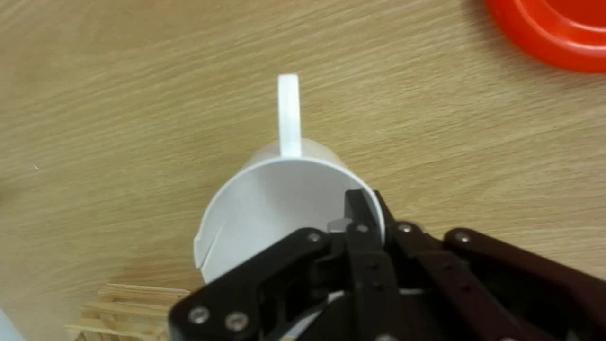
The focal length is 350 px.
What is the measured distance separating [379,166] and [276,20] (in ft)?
0.391

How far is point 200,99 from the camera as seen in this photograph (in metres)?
0.255

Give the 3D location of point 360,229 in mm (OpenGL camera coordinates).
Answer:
(21, -21, -127)

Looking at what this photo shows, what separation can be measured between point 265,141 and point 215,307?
0.178 meters

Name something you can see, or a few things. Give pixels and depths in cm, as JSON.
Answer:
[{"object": "round red plate", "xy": [552, 30], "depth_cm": 18.4}]

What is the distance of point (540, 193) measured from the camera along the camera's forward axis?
0.229 meters

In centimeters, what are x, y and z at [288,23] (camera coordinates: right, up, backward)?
(-1.0, 9.4, -21.9)

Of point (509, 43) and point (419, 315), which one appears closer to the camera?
point (419, 315)

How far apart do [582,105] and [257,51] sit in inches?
7.82

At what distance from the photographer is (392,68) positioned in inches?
8.55

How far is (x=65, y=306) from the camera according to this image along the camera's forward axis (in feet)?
1.370

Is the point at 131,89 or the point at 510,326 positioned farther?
the point at 131,89

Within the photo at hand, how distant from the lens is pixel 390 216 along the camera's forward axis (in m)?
0.141

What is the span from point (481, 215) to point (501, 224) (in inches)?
0.58

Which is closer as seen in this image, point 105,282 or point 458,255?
point 458,255

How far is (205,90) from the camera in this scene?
251 millimetres

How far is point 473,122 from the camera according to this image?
220 millimetres

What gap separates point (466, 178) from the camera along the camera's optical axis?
0.236m
